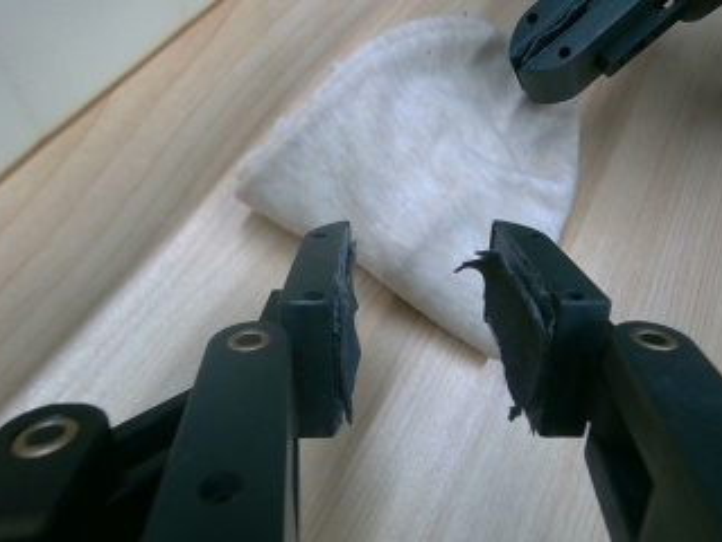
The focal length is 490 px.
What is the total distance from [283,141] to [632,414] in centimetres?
9.8

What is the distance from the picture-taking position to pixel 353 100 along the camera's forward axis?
5.00 inches

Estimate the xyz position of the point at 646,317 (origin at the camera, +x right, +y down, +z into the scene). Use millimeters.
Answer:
(96, 16, 160)

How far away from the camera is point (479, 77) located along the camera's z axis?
0.149 metres

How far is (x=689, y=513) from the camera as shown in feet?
0.156

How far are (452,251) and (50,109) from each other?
11.1 centimetres

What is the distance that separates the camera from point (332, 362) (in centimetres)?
7.9

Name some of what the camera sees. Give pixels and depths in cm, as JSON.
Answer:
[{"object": "cloth", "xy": [438, 147], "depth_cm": 13.5}]

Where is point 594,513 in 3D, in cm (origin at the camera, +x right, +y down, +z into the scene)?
(6.5, 6.7, 13.2)

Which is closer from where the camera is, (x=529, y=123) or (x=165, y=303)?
(x=165, y=303)

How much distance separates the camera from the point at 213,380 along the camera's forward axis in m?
0.064

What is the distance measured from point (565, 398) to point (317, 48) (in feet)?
0.478

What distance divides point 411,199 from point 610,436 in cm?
7.6

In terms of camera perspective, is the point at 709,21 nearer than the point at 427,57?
No

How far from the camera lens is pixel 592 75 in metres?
0.129

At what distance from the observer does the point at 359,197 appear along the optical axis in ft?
0.415

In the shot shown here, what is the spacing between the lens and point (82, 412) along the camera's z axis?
60 mm

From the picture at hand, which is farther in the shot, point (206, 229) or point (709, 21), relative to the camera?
point (709, 21)
